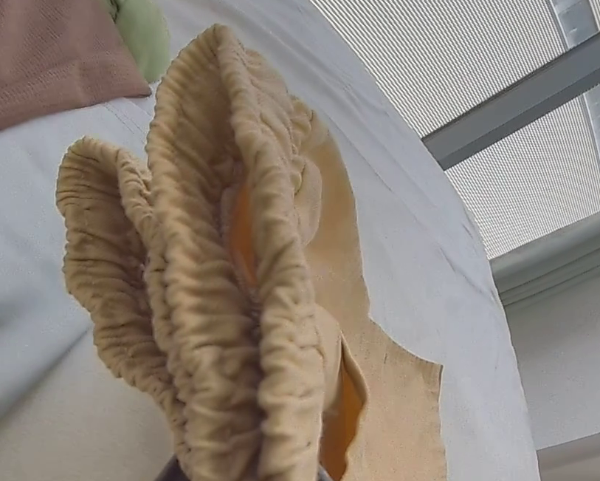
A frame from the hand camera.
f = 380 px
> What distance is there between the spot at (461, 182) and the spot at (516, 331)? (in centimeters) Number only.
92.8
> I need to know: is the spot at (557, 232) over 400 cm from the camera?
no
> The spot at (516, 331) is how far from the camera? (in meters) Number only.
1.924
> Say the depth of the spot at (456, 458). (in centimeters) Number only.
44.7
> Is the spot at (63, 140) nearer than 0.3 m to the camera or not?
yes
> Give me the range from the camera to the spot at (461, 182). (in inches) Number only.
62.4
